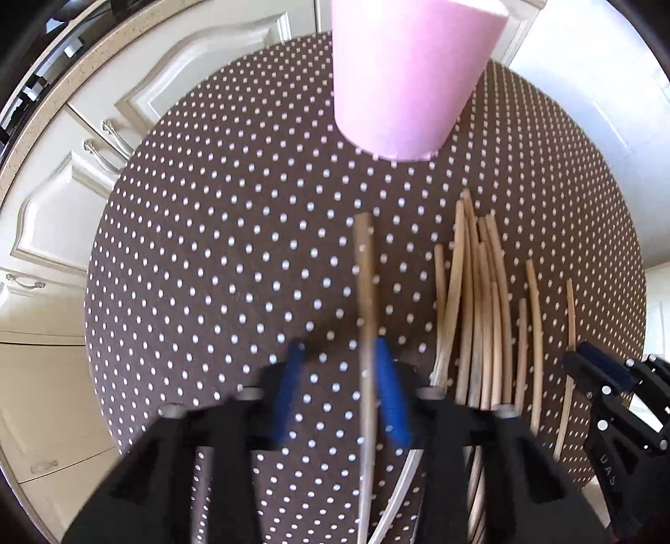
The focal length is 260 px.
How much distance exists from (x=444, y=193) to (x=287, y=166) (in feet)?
0.273

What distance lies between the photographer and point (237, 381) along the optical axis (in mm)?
107

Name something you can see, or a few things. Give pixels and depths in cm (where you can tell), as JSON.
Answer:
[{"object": "single chopstick", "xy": [367, 293], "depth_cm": 11.2}, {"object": "tall pink cup", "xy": [402, 84]}]

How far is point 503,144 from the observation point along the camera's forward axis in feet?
0.421

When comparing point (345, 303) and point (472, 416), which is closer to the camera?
point (472, 416)

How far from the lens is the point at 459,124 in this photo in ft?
0.427

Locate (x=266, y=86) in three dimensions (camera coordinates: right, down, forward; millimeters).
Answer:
(-50, -135, 138)

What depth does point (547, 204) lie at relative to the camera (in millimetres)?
121

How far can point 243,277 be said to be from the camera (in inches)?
4.53

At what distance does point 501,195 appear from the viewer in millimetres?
122

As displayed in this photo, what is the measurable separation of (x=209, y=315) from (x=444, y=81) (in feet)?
0.477

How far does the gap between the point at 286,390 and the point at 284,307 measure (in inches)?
1.57

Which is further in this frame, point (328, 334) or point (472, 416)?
point (328, 334)

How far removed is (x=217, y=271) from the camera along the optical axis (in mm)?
116

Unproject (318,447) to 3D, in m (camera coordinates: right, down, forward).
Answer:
(-0.009, 0.078, 0.101)

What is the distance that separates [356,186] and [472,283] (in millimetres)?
74

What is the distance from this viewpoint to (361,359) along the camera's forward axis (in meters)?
0.109

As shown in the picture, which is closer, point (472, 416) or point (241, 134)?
point (472, 416)
